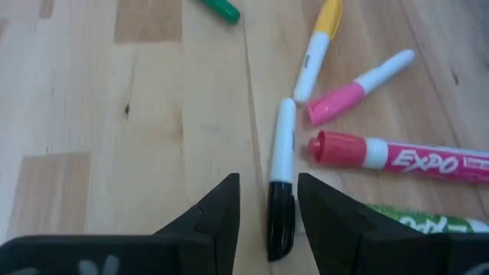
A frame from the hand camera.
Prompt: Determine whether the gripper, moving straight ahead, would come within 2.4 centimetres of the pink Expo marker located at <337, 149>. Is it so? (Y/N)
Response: N.

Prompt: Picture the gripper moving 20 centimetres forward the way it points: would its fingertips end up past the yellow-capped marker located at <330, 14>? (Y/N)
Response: Y.

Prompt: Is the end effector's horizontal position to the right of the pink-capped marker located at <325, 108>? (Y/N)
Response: N.

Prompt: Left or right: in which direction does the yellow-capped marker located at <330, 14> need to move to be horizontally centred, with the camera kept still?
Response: Left.

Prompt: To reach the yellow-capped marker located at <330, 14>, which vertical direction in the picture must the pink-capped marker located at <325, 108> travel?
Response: Up.

